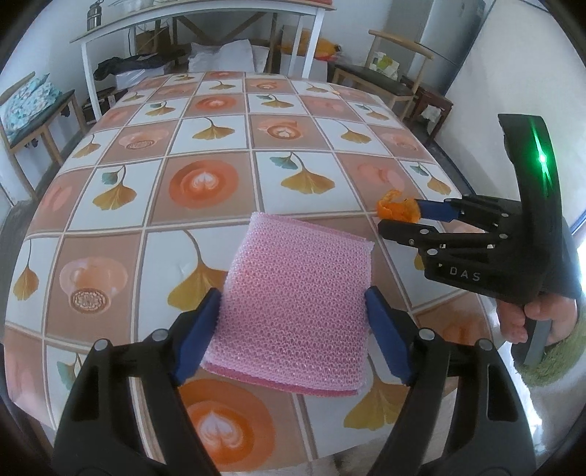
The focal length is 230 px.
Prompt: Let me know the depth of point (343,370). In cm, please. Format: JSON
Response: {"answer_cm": 9.1}

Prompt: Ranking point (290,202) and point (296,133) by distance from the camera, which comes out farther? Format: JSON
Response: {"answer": "point (296,133)"}

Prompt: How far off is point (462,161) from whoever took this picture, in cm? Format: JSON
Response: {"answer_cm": 128.9}

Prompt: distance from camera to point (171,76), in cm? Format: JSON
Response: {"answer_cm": 39.7}

